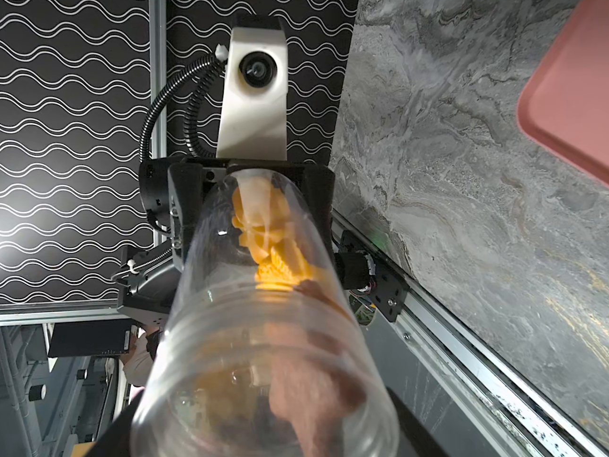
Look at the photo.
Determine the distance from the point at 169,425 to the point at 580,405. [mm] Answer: Around 385 mm.
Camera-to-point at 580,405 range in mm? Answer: Estimated at 316 mm.
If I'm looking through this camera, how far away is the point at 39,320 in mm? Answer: Maybe 656 mm.
